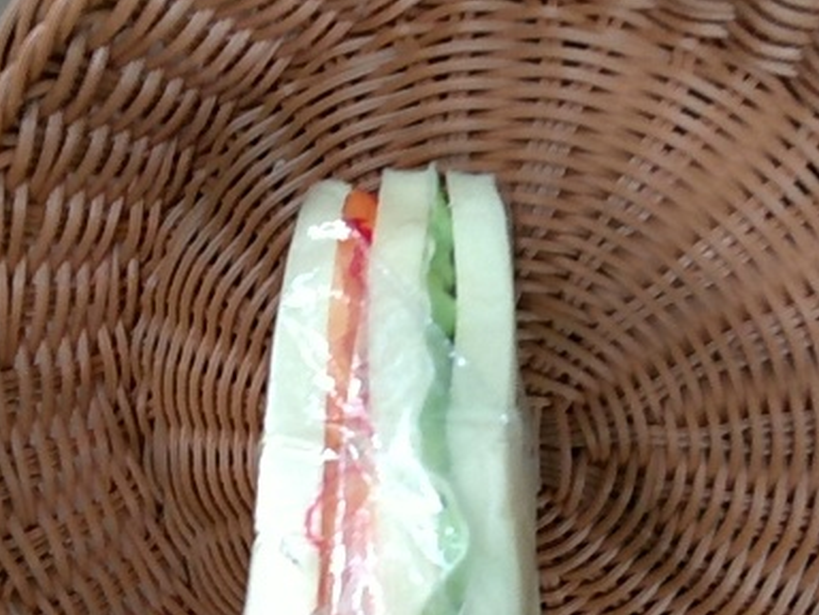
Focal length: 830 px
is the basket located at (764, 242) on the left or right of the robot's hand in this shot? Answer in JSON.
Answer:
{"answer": "right"}
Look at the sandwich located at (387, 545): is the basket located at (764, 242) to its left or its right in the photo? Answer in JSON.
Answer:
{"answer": "right"}
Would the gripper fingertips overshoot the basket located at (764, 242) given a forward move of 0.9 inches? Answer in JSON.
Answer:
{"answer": false}
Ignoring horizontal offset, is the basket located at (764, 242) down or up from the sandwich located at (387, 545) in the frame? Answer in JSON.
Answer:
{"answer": "up"}
